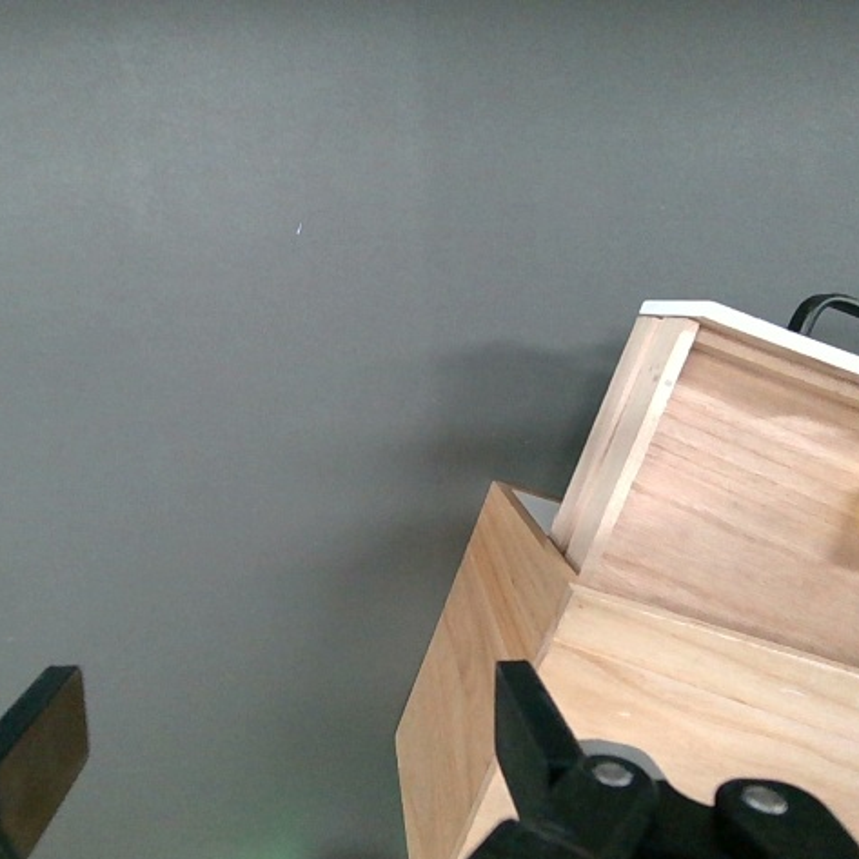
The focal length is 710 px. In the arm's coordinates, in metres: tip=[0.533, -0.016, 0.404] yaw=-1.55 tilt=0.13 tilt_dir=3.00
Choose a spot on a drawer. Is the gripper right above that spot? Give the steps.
Drawer: at (769, 493)
Spot straight below the gripper: (335, 411)
Error right in the picture ≈ 0.290 m
Error up in the picture ≈ -0.042 m
Picture right, in the arm's axes = (cos(yaw), sin(yaw)) = (cos(-1.55), sin(-1.55)) = (0.021, -1.000)
Picture up, in the arm's axes = (-sin(yaw), cos(yaw)) = (1.000, 0.021)
Move = error right × picture right + error up × picture up = 0.290 × (0.021, -1.000) + (-0.042) × (1.000, 0.021) = (-0.036, -0.291) m
Goal = tip + move = (0.533, -0.016) + (-0.036, -0.291) = (0.497, -0.307) m
Length of the move = √((-0.036)² + (-0.291)²) = 0.293 m
Lined up (within 0.02 m)? 0.293 ≥ 0.02, so no
